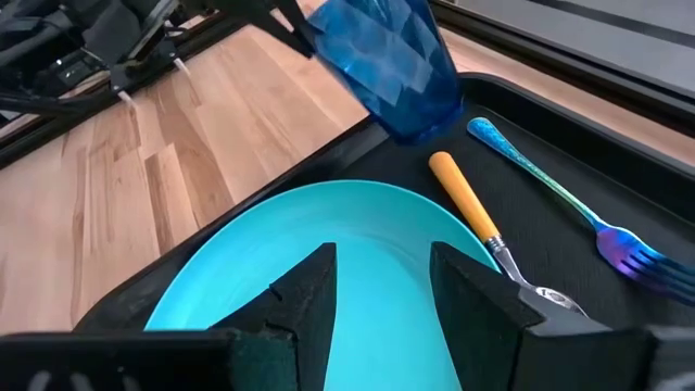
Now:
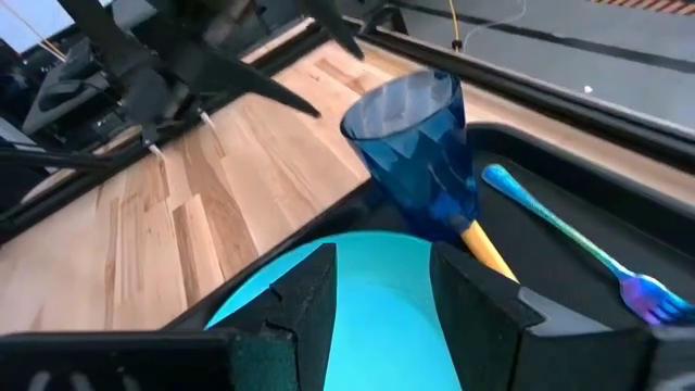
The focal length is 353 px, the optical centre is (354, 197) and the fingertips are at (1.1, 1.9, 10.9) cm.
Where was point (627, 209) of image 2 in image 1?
[610, 162]
